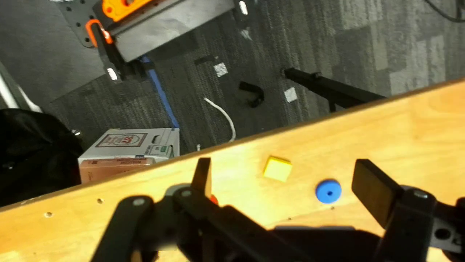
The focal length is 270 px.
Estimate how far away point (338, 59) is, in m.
1.208
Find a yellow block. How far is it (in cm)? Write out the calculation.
Position in the image: (278, 169)
Endpoints: (265, 166), (290, 172)
Size in the image = sqrt((290 - 265)^2 + (172 - 166)^2) = 26 px
Physical size: about 3.6 cm
Distance = focal length * physical size / size in the image = 270 * 3.6 / 26 = 37.4 cm
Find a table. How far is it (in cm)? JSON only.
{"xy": [407, 138], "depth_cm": 37.1}
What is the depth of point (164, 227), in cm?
11.2
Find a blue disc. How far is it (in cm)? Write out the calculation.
Position in the image: (326, 189)
Endpoints: (315, 191), (341, 191)
Size in the image = 341 - 315 = 26 px
Physical size: about 3.7 cm
Distance = focal length * physical size / size in the image = 270 * 3.7 / 26 = 38.4 cm
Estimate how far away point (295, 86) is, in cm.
124.0
